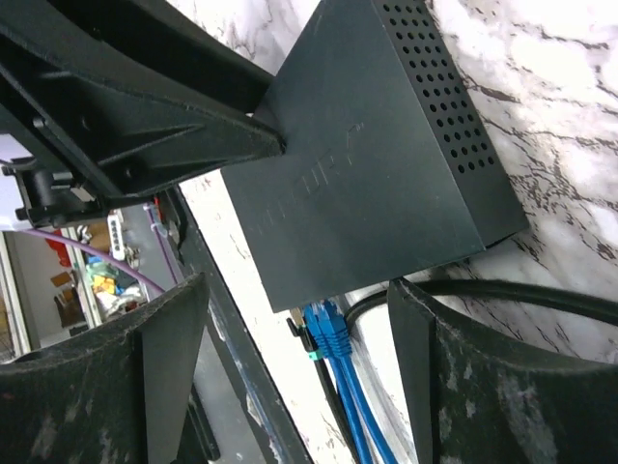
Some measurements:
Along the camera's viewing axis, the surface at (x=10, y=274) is 79.0in out.
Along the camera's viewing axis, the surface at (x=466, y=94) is 4.7in out.
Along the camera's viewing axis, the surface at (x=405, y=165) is 4.6in out.
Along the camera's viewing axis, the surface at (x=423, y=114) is 4.2in out.
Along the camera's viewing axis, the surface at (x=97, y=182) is 6.7in out.
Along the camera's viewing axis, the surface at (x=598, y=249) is 4.1in out.
